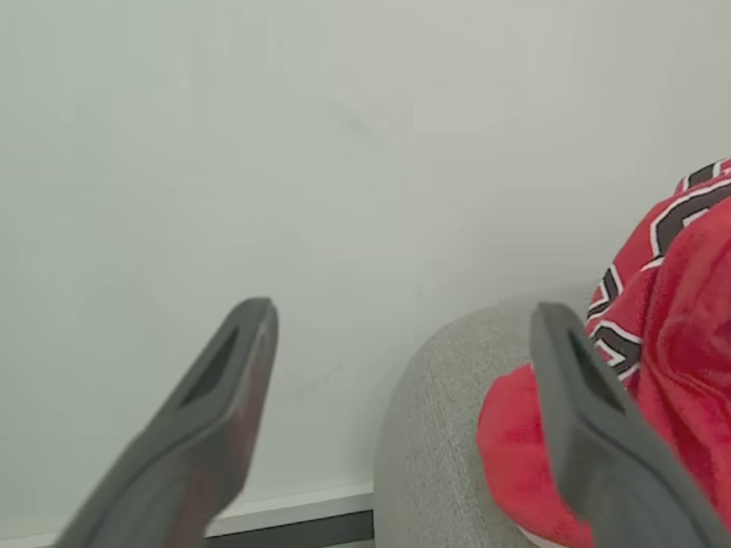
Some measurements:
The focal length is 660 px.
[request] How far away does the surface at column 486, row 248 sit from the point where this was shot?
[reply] It's about 0.553 m away.
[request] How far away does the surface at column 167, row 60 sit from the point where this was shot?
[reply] It's about 0.465 m away.
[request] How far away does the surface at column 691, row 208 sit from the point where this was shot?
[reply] It's about 0.212 m away.
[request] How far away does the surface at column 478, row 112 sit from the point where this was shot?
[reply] It's about 0.501 m away.
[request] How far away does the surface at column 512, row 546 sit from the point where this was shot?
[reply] It's about 0.263 m away.
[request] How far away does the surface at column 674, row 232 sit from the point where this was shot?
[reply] It's about 0.213 m away.
